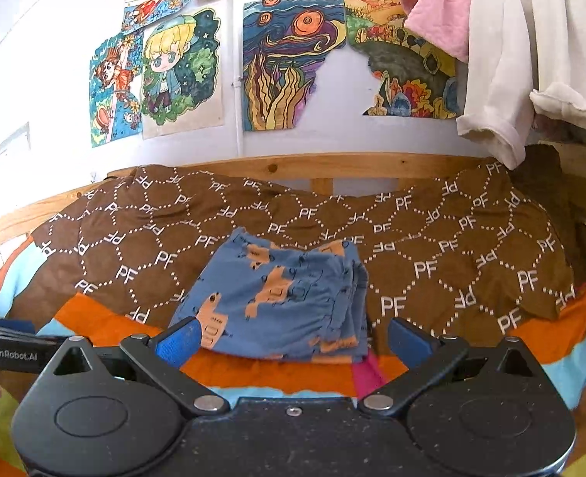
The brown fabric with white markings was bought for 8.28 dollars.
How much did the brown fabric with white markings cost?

8.28 dollars

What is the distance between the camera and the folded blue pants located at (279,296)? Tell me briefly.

Measured from the camera, the folded blue pants located at (279,296) is 345mm away.

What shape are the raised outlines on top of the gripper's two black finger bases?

They are round.

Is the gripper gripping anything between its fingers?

No, its fingers are wide open and not gripping anything.

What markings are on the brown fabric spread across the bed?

It has white PF letters and dotted lines that cross in a diamond-like pattern.

